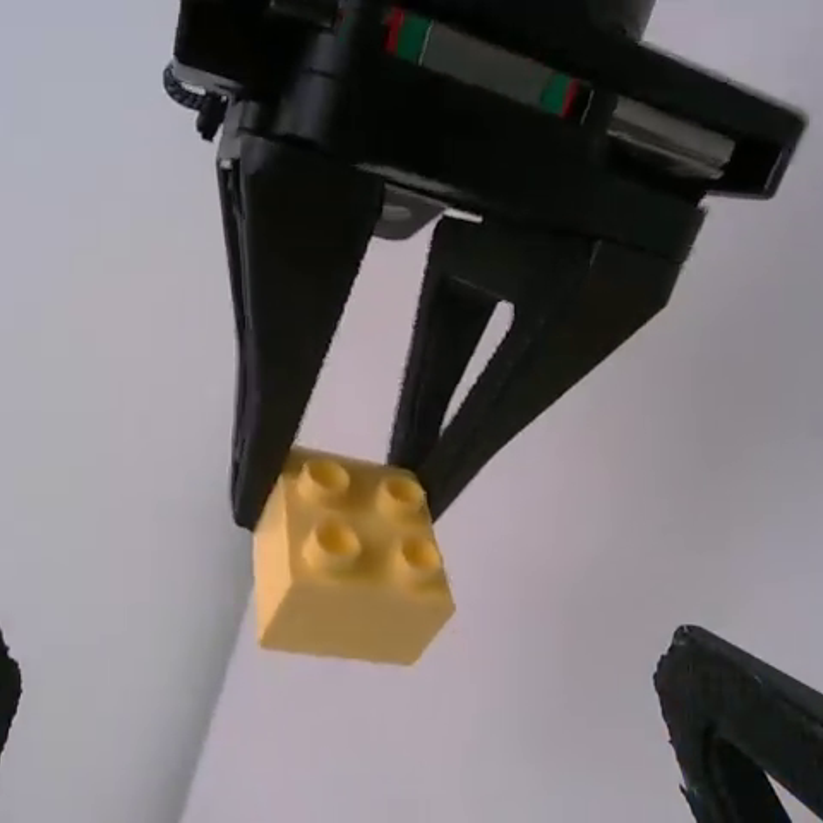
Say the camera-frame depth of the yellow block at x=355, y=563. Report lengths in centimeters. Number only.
11.4

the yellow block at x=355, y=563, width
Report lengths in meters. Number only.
0.037

